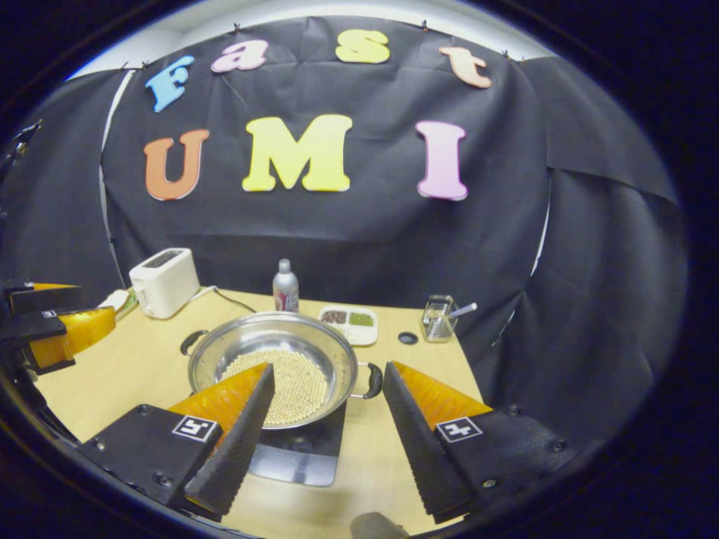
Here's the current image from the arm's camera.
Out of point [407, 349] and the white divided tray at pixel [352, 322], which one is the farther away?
The white divided tray at pixel [352, 322].

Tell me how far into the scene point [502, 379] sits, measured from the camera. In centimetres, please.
Approx. 77.7 cm.

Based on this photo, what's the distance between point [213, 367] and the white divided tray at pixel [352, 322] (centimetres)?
Approx. 37.2 cm.

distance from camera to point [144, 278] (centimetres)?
Approx. 44.5 cm.

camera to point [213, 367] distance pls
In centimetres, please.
Approx. 32.2 cm.

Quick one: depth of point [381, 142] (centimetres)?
Approx. 65.3 cm.

